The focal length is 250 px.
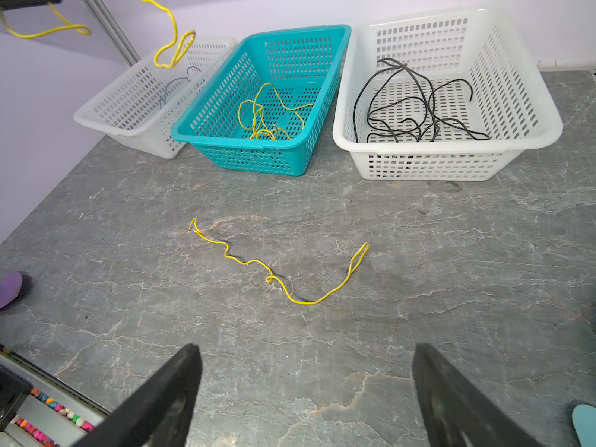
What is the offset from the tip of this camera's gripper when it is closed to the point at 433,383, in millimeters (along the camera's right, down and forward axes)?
(38, -3, -21)

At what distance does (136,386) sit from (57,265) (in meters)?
0.317

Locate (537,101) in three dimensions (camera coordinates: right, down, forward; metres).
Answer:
(0.297, -0.142, 0.295)

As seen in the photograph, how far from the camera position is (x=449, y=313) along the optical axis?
0.296m

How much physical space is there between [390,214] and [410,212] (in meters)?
0.028

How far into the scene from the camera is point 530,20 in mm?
437

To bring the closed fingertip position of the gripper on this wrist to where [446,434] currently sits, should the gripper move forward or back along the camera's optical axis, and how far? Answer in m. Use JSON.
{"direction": "back", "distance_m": 0.024}

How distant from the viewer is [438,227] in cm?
35.1

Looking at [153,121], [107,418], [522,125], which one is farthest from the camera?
[153,121]

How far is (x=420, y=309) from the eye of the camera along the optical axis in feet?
1.003

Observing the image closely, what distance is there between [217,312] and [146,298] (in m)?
0.131

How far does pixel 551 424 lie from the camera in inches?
9.12

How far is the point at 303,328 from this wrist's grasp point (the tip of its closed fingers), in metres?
0.245

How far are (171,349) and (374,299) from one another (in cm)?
28.4

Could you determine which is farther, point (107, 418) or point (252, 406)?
point (252, 406)

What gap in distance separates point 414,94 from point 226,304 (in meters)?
0.508

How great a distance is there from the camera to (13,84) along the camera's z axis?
59.2 centimetres

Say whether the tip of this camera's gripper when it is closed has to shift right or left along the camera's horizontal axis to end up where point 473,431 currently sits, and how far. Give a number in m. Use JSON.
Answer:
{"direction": "right", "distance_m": 0.038}

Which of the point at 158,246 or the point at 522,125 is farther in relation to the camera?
the point at 158,246

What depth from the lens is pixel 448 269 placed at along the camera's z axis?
0.320 metres

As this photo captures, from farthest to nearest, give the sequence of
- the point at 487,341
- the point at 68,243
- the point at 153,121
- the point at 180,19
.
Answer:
the point at 180,19 → the point at 68,243 → the point at 153,121 → the point at 487,341

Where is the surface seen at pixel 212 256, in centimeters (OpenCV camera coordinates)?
(-14.0, 5.0, 42.0)

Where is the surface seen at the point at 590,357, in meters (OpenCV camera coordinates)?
(0.295, 0.127, 0.247)

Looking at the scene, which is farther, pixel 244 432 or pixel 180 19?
pixel 180 19

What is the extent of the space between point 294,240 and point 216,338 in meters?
0.167

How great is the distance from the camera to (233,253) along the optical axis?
1.352ft

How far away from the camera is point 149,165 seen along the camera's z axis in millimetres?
593
